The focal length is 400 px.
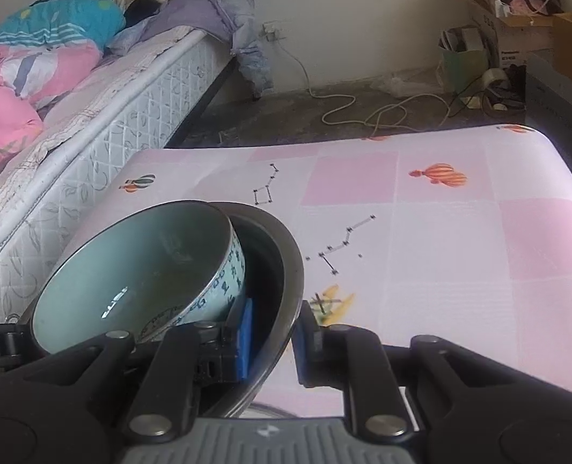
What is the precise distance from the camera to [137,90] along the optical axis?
38.20 inches

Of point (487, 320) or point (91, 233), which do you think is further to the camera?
point (91, 233)

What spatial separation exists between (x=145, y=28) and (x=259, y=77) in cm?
54.8

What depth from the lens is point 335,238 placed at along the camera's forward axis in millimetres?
375

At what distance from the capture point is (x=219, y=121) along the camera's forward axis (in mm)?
1720

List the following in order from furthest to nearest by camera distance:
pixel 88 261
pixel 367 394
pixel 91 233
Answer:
1. pixel 91 233
2. pixel 88 261
3. pixel 367 394

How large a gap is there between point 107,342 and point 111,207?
48.1cm

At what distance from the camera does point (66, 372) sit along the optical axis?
0.072m

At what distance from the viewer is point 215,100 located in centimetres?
175.5

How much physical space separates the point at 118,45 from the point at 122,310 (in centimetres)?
136.8

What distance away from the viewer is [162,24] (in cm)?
124.3

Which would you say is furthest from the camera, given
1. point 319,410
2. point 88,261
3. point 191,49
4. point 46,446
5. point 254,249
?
point 191,49

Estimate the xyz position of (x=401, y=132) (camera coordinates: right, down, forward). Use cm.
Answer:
(39.8, -33.7, 130.9)

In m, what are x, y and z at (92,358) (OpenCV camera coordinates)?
(-0.043, 0.028, 0.079)

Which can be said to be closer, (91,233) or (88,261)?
(88,261)

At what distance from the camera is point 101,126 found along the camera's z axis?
33.15 inches

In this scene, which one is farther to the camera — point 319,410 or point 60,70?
point 60,70

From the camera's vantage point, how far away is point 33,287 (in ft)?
2.188

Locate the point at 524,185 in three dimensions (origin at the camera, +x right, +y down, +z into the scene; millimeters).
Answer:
(239, -44, 350)

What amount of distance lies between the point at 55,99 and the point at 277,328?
1.204 metres

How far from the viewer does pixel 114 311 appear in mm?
194

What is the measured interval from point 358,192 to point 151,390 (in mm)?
369

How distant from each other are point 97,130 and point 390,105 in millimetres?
1080
